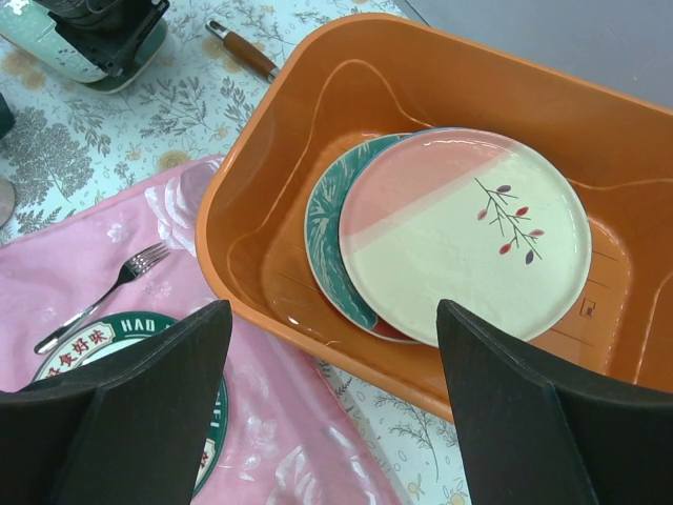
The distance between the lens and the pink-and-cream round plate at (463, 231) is 14 in.
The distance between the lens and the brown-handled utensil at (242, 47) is 20 in.
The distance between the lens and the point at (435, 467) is 15 in.
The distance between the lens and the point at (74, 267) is 18 in.
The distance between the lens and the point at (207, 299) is 17 in.
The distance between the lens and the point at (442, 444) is 16 in.
